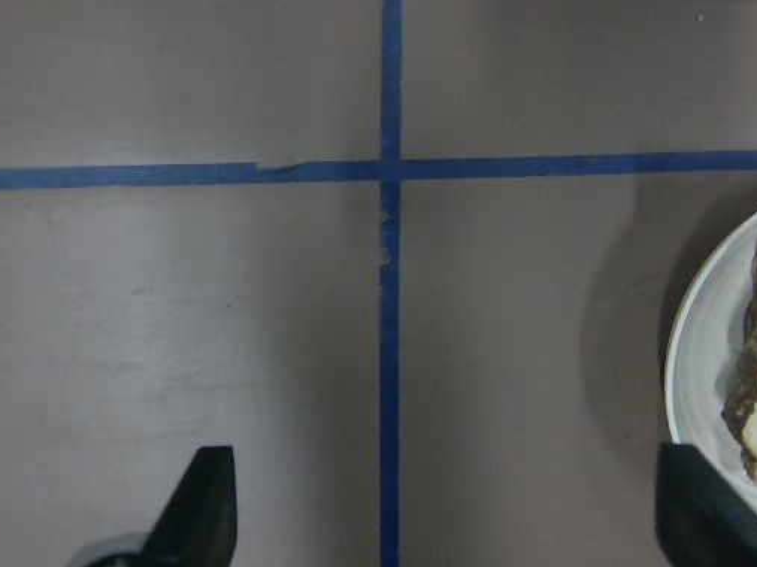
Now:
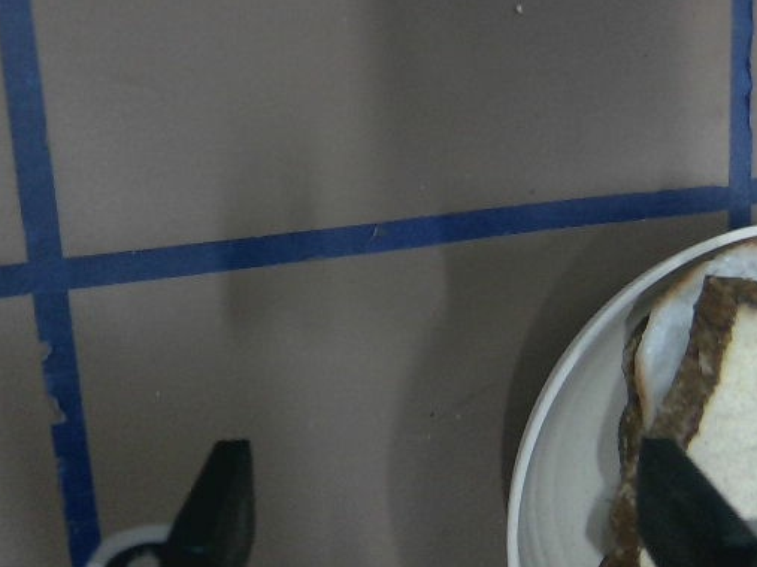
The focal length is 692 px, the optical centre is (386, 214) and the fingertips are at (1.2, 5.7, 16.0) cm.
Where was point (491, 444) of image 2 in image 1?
[653, 315]
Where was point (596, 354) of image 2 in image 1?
[733, 259]
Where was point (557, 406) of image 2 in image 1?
[704, 291]
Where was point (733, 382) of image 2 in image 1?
out of view
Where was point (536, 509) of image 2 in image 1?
[682, 362]
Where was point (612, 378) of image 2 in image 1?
[743, 279]
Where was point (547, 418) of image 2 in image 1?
[696, 297]
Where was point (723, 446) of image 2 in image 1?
out of view
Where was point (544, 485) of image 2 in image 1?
[688, 349]
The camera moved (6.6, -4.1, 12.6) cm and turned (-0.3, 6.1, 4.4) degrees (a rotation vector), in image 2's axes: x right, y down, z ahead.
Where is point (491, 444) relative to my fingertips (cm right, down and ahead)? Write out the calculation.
Match in image 1: (653, 315)
Lens distortion: small
Without the rotation = (653, 315) rotated by (0.3, -6.1, -4.4) degrees = (578, 291)
Shift in y = 291 − 444 = -153 px
Pixels from centre = 291 − 214 = 77 px
Depth = (focal length × move down − pixels from centre × move ahead) / shift = (692 × (-4.1) − 77 × 12.6) / (-153) = (-2837.2 − 970.2) / (-153) = -3807.4 / (-153) = 24.9 cm
Right of the camera = (x − centre x) × depth / focal length = (491 − 386) × 24.9 / 692 = 3.8 cm
Down from the camera = (y − centre y) × depth / focal length = (444 − 214) × 24.9 / 692 = 8.3 cm
Offset = (right, down, depth) − fingertips = (3.8, 8.3, 24.9) − (1.2, 5.7, 16.0) = (2.6, 2.6, 8.9) cm
Between the fingers? no
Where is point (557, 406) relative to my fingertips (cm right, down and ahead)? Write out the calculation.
Match in image 1: (704, 291)
Lens distortion: small
Without the rotation = (704, 291) rotated by (0.3, -6.1, -4.4) degrees = (623, 263)
Shift in y = 263 − 406 = -143 px
Pixels from centre = 263 − 214 = 49 px
Depth = (focal length × move down − pixels from centre × move ahead) / shift = (692 × (-4.1) − 49 × 12.6) / (-143) = (-2837.2 − 617.4) / (-143) = -3454.6 / (-143) = 24.2 cm
Right of the camera = (x − centre x) × depth / focal length = (557 − 386) × 24.2 / 692 = 6.0 cm
Down from the camera = (y − centre y) × depth / focal length = (406 − 214) × 24.2 / 692 = 6.7 cm
Offset = (right, down, depth) − fingertips = (6.0, 6.7, 24.2) − (1.2, 5.7, 16.0) = (4.8, 1.0, 8.2) cm
Between the fingers? no
